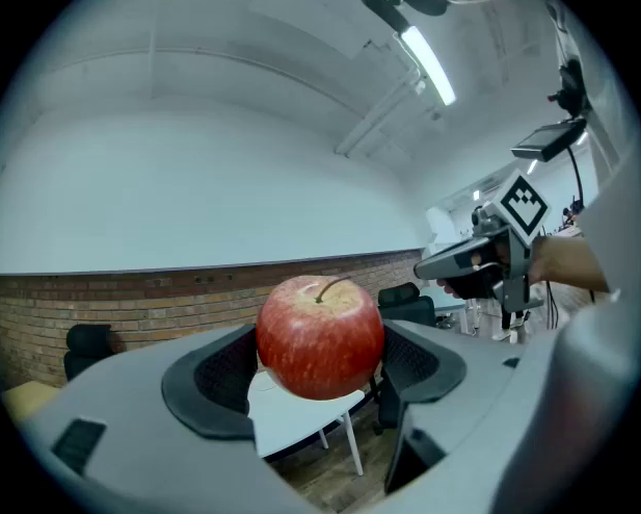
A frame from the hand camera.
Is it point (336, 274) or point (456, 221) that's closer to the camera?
point (336, 274)
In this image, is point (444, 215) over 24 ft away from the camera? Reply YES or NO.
NO
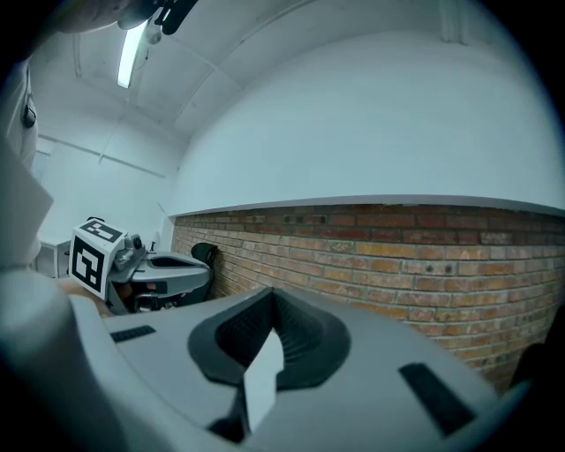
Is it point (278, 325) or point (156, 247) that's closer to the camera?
point (278, 325)
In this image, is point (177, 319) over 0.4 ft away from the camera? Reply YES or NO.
NO
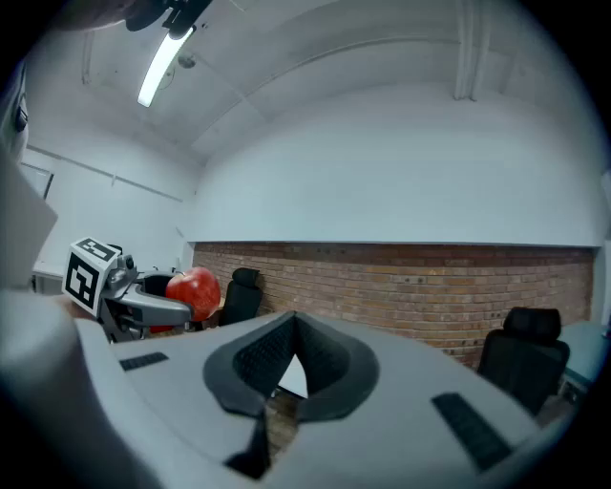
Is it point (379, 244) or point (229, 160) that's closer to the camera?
point (379, 244)
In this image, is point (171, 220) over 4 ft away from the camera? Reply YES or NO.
YES
